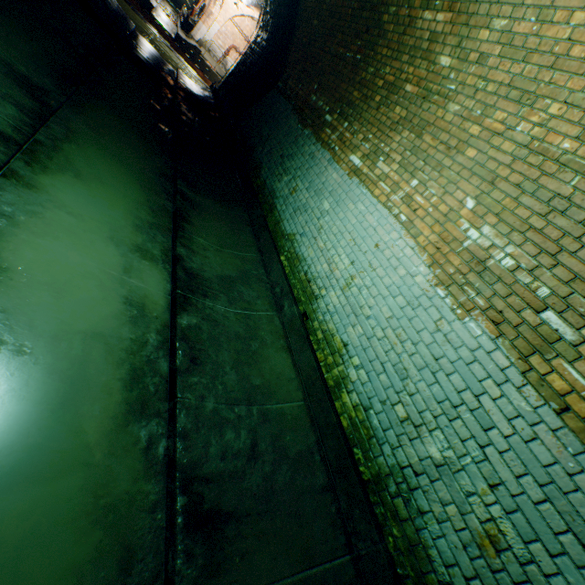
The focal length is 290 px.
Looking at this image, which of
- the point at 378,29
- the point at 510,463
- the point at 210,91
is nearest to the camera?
the point at 510,463

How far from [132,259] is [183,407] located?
67.8 inches

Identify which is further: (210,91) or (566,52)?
(210,91)

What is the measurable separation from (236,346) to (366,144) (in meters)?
3.53

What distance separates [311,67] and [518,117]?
5.60 m

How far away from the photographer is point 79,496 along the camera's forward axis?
165 centimetres

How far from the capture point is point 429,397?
254cm

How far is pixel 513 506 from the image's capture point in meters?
1.96

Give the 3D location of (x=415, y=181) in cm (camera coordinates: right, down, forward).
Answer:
(149, -134, 354)

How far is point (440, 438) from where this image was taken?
2.38m

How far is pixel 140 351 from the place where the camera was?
252 centimetres

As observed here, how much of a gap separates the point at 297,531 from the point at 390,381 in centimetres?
145

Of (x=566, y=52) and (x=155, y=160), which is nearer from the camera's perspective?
(x=566, y=52)

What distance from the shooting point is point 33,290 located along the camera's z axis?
7.04ft

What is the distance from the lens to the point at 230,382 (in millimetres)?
2883

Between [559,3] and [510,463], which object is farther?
[559,3]

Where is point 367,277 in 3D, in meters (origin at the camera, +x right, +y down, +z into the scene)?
(0.90, -0.18, 3.47)

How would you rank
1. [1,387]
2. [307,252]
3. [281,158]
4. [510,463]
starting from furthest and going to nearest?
[281,158]
[307,252]
[510,463]
[1,387]

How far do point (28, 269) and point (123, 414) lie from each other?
1320 mm

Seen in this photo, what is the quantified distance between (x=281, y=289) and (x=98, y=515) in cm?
303

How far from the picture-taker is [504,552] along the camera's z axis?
1.90m

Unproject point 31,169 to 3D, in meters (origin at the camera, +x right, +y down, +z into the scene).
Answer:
(-2.53, -1.19, 2.83)

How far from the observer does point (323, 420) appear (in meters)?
2.98
